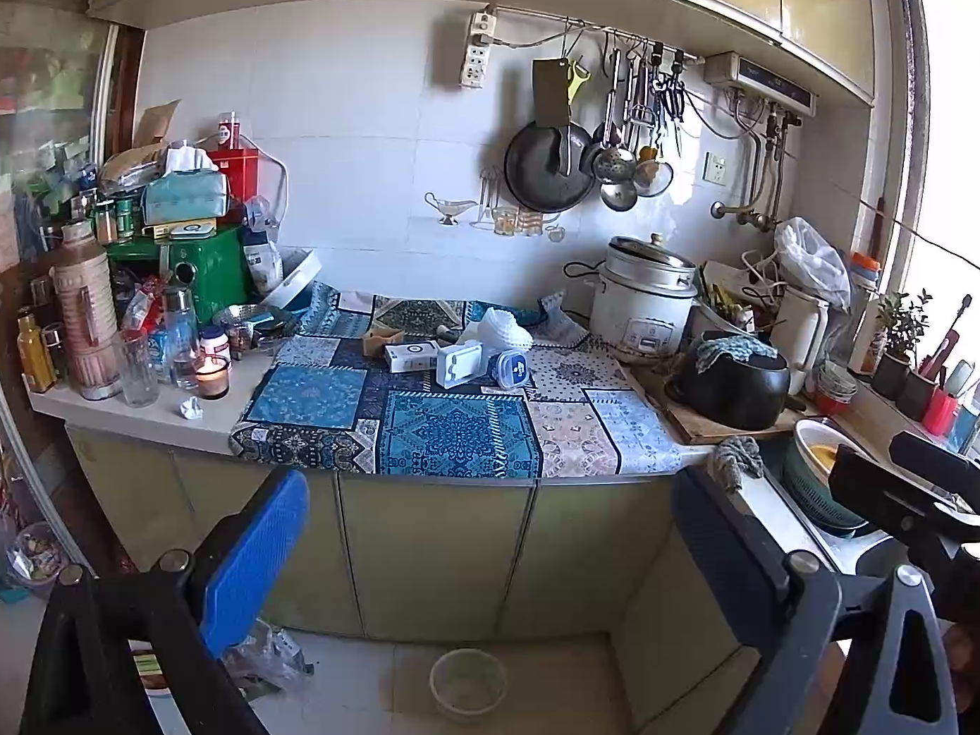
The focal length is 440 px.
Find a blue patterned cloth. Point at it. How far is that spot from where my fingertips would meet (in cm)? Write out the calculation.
Where the fingertips would meet: at (489, 460), depth ≈ 13.1 cm
Blue patterned cloth: at (454, 429), depth ≈ 71.0 cm
Ahead = object depth - fingertip depth = 71.0 - 13.1 = 57.9 cm
Right of the fingertips ≈ -5.9 cm
Down from the fingertips ≈ 10.1 cm
Straight-line distance = √(ahead² + right² + down²) = √(57.9² + (-5.9)² + 10.1²) = 59.1 cm
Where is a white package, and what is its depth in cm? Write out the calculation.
Position in the image: (459, 367)
Opposite edges: (435, 371), (484, 357)
Apparent span = √((484 - 435)² + (371 - 357)²) = 51 px
True span ≈ 10.3 cm
Depth = focal length × true span / apparent span = 440 × 10.3 / 51 = 88.9 cm
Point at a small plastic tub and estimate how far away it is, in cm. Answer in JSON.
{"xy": [514, 369], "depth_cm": 84.0}
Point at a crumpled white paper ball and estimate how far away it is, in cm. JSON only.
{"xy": [191, 409], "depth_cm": 60.3}
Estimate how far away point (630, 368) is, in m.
1.00
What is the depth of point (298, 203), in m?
0.99
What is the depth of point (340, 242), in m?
1.05
